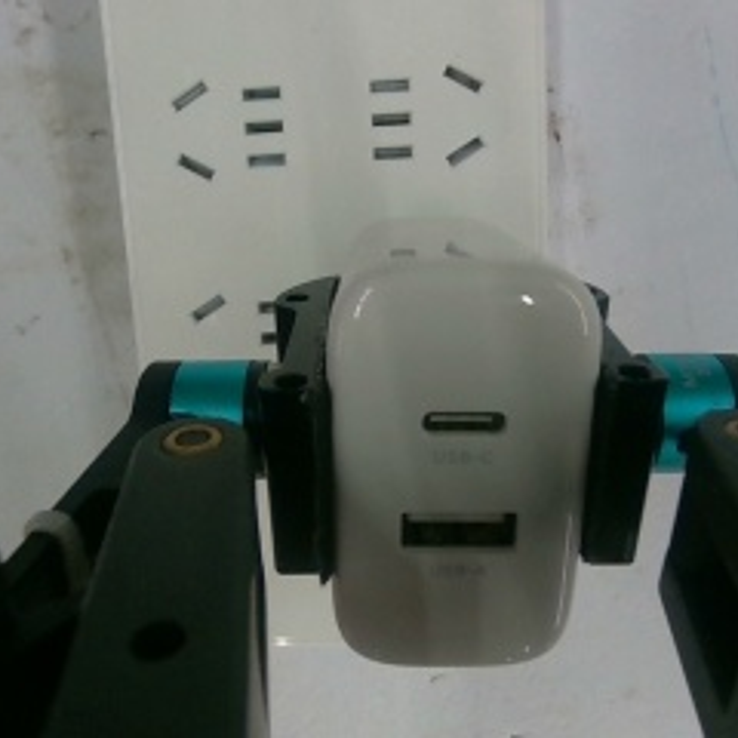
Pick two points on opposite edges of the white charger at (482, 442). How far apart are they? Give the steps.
Physical size ≈ 3.3 cm
Edge pixels: (333, 442), (585, 442)
Size in pixels = 585 - 333 = 252 px
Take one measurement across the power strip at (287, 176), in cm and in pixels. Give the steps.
Physical size ≈ 8.5 cm
Edge pixels: (121, 183), (545, 167)
Size in pixels = √((545 - 121)² + (183 - 167)²) = 424 px
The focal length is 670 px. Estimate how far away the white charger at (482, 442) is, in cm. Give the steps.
Depth = focal length · physical size / size in pixels = 670 · 3.3 / 252 = 8.8 cm
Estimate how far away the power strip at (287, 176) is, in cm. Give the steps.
Depth = focal length · physical size / size in pixels = 670 · 8.5 / 424 = 13.4 cm
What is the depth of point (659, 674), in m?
0.180
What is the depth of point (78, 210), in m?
0.165
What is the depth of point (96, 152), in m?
0.162
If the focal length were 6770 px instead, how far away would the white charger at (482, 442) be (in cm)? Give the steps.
Depth = focal length · physical size / size in pixels = 6770 · 3.3 / 252 = 88.7 cm
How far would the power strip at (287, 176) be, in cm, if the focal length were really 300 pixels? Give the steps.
Depth = focal length · physical size / size in pixels = 300 · 8.5 / 424 = 6.0 cm
